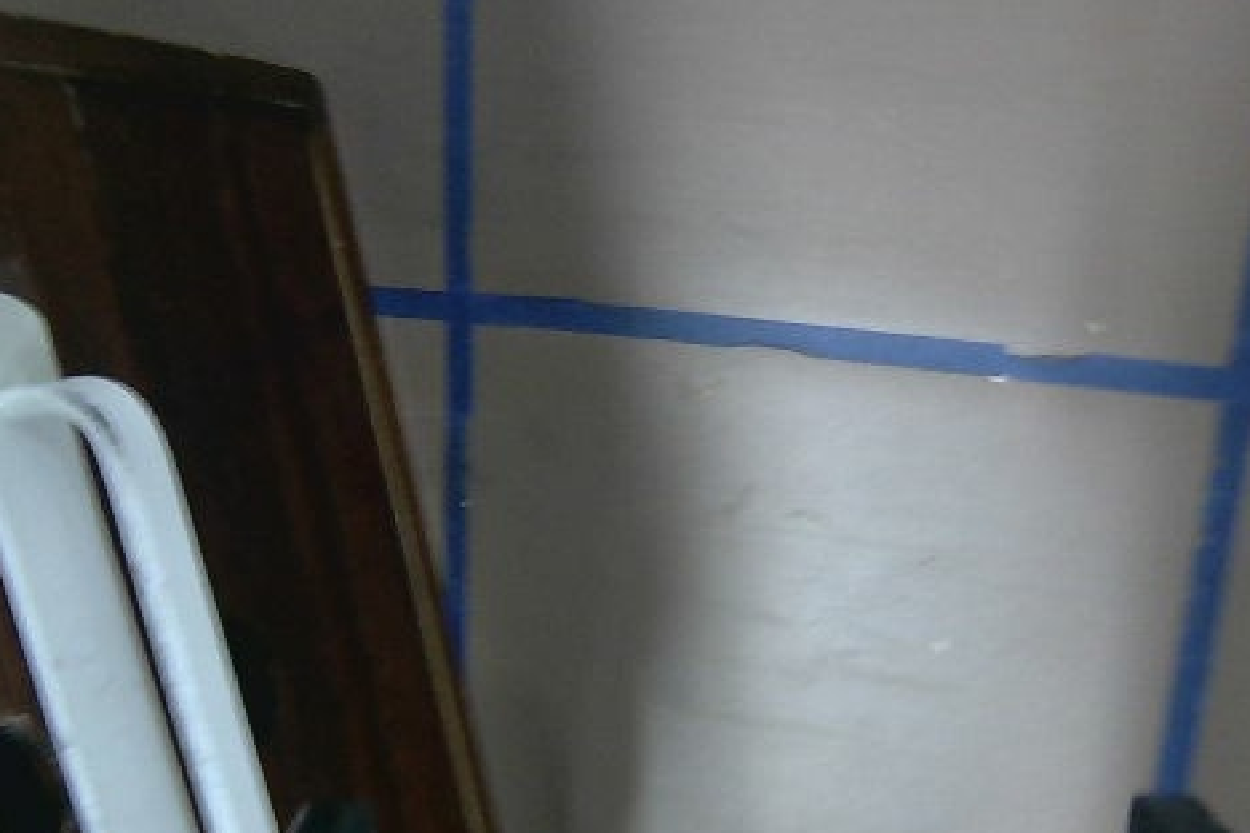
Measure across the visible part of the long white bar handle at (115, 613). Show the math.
Actual size ≈ 4.1 cm
Opposite edges: (21, 642), (208, 585)
Size in the image = sqrt((208 - 21)^2 + (642 - 585)^2) = 195 px
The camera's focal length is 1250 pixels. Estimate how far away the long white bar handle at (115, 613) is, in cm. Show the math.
Depth = focal length * actual size / size in the image = 1250 * 4.1 / 195 = 26.3 cm
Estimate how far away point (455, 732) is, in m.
0.436
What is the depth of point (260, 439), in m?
0.358
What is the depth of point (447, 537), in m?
0.432
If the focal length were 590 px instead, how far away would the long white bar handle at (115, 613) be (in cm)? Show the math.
Depth = focal length * actual size / size in the image = 590 * 4.1 / 195 = 12.4 cm
